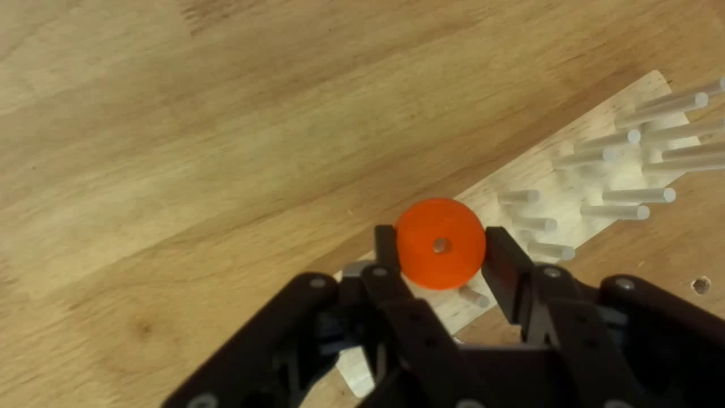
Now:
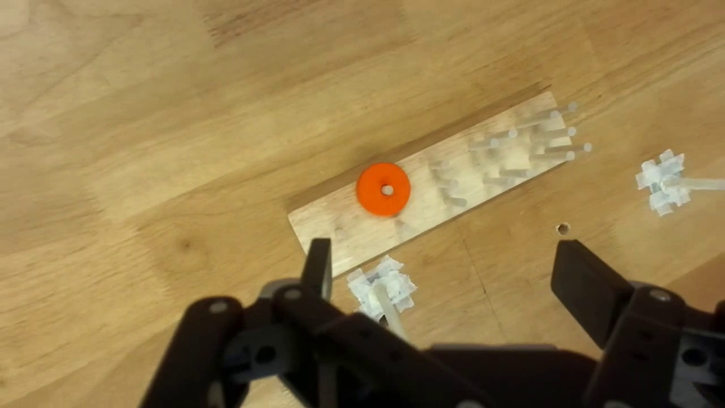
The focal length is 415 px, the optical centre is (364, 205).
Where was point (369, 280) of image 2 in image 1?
hidden
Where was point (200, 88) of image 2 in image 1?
[170, 93]
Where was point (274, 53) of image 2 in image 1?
[278, 42]
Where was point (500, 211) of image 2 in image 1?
[611, 262]
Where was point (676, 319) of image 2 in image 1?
on the gripper
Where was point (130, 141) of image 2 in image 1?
[62, 173]
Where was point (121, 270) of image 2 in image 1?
[43, 372]
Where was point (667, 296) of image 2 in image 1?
on the gripper
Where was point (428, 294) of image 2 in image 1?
hidden
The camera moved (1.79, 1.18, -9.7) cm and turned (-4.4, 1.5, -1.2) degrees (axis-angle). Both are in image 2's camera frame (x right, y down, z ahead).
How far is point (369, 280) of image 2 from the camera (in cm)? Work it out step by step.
Same point in image 1: hidden, so can't triangulate
Estimated depth ≈ 30.4 cm
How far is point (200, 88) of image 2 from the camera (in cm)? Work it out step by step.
Same point in image 1: (170, 93)
Lens distortion: small
With the camera's turn undone = (170, 93) rotated by (4.4, -1.5, 1.2) degrees = (154, 52)
Disparity in x = 154 - 200 = -46 px
Pixels from centre = 154 - 364 = -210 px
Depth = (focal length * move right - pixels from centre * move ahead) / disparity = (415 * 1.79 - (-210) * (-9.7)) / (-46) = (742.85 - 2037) / (-46) = -1294.15 / (-46) = 28.1 cm
